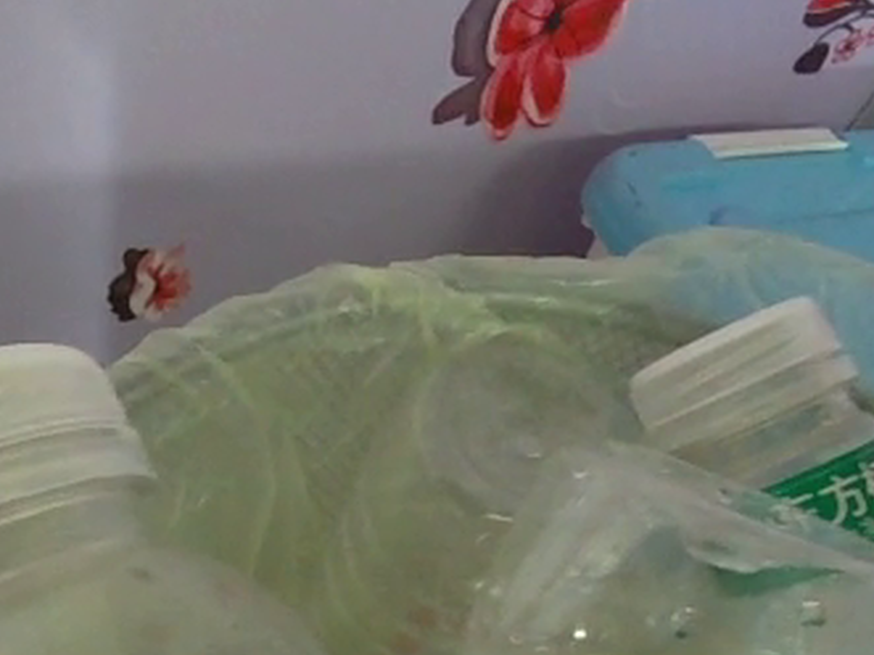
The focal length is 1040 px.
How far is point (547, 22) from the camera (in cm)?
43.0
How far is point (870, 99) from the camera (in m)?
0.596
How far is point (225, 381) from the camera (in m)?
0.194
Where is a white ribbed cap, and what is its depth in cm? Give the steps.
Position in the image: (767, 365)
Edges: (639, 419), (836, 335)
Span in pixels = √((836 - 639)² + (419 - 335)²) = 214 px
Physical span ≈ 3.9 cm
Distance from the camera = focal length × physical span / span in pixels = 1040 × 3.9 / 214 = 19.0 cm
